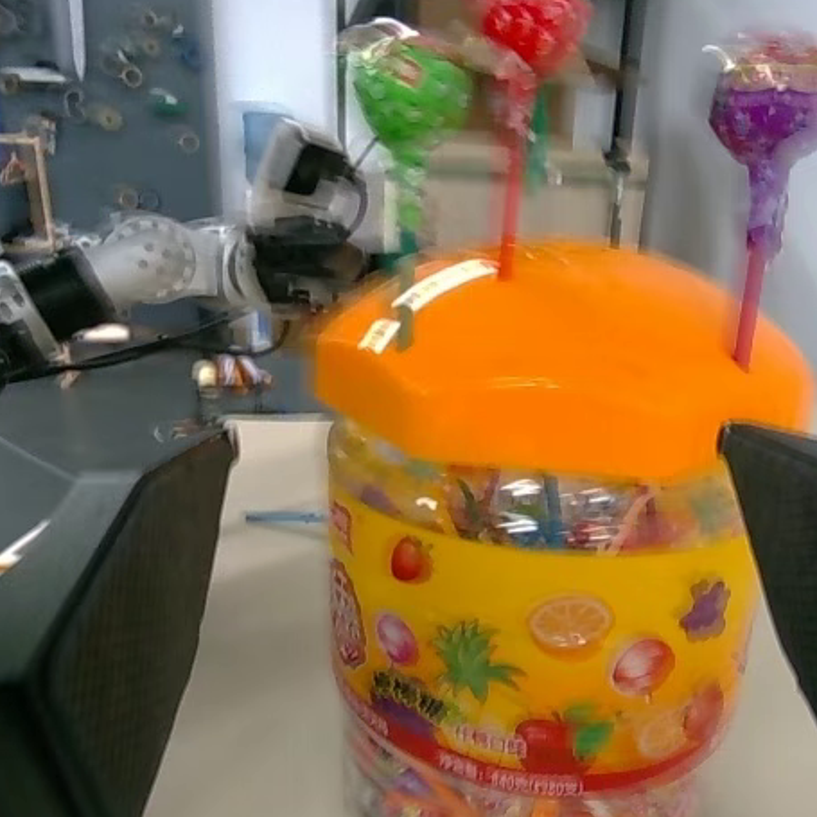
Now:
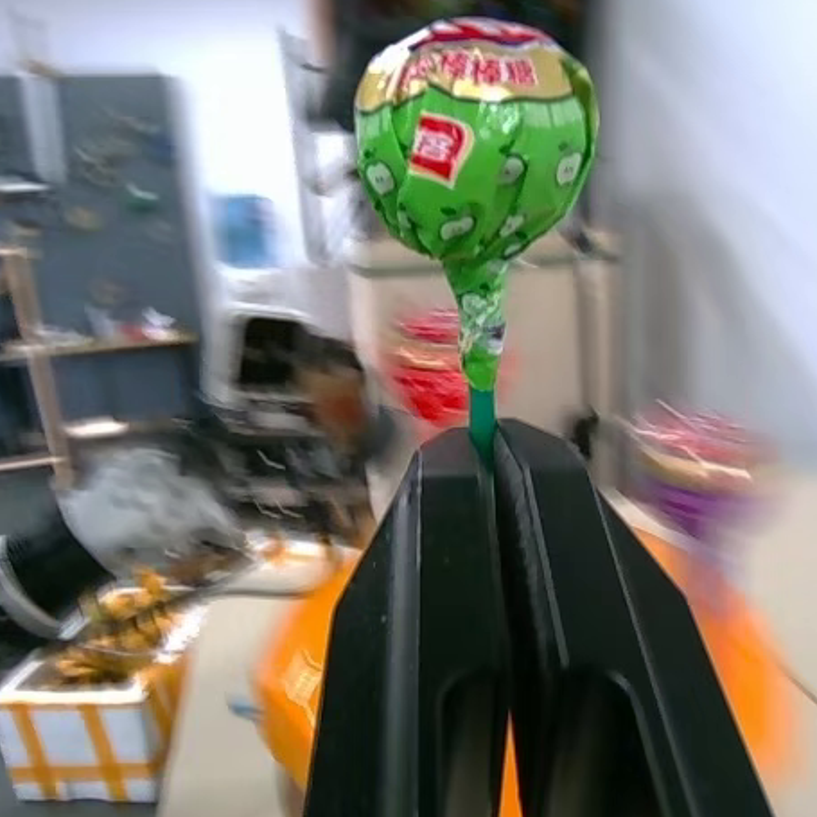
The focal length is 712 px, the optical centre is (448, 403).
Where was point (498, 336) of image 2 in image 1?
moved
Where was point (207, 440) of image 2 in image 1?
moved
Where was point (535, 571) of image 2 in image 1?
on the gripper
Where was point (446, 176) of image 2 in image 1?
moved
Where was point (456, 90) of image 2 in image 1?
moved
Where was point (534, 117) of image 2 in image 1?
moved
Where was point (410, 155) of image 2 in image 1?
moved
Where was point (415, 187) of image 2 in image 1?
moved
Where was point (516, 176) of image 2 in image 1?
moved
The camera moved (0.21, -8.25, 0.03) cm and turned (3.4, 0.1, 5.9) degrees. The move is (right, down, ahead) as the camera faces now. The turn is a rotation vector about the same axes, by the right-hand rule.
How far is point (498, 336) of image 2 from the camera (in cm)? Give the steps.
Match in image 1: it moved, so can't triangulate
Depth ~ 10.2 cm
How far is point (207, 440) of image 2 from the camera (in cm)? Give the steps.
Match in image 1: it moved, so can't triangulate
Depth ~ 37.1 cm
